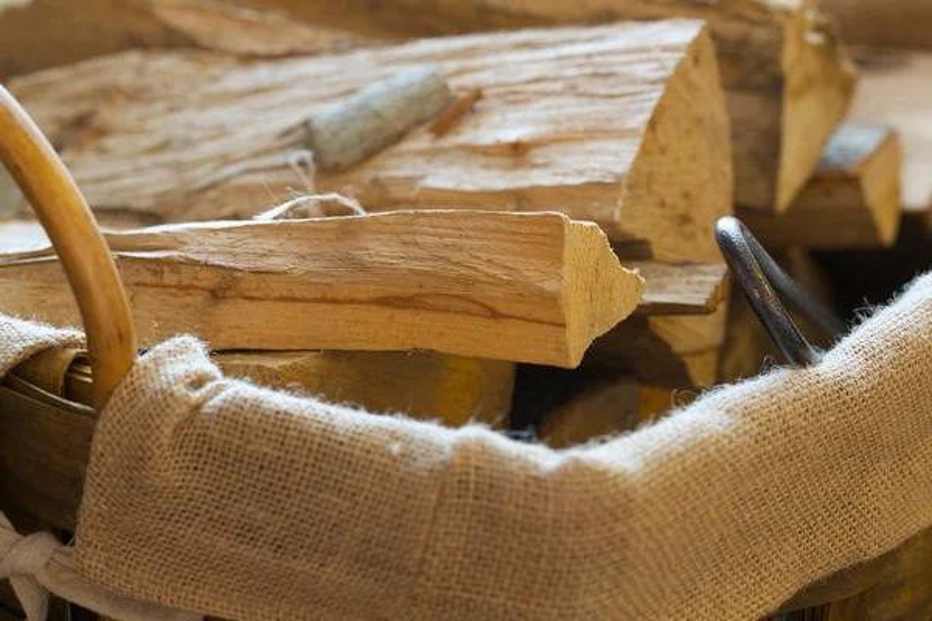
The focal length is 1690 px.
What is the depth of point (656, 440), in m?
0.493
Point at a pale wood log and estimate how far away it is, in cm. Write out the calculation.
Position in the image: (493, 159)
Opposite edges: (39, 121), (723, 134)
Size in pixels = sqrt((723 - 39)^2 + (134 - 121)^2) = 684 px
Actual size: about 29.5 cm
Distance = focal length * actual size / size in pixels = 1690 * 29.5 / 684 = 72.9 cm
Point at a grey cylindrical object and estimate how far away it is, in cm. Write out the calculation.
Position in the image: (376, 117)
Opposite edges: (312, 149), (443, 81)
Size in pixels = sqrt((443 - 312)^2 + (149 - 81)^2) = 148 px
Actual size: about 6.4 cm
Distance = focal length * actual size / size in pixels = 1690 * 6.4 / 148 = 73.1 cm
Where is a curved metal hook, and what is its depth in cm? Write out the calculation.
Position in the image: (766, 291)
Opposite edges: (718, 221), (820, 357)
Size in pixels = sqrt((820 - 718)^2 + (357 - 221)^2) = 170 px
Actual size: about 5.5 cm
Distance = focal length * actual size / size in pixels = 1690 * 5.5 / 170 = 54.7 cm
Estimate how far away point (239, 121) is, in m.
0.799
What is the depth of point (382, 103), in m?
0.741
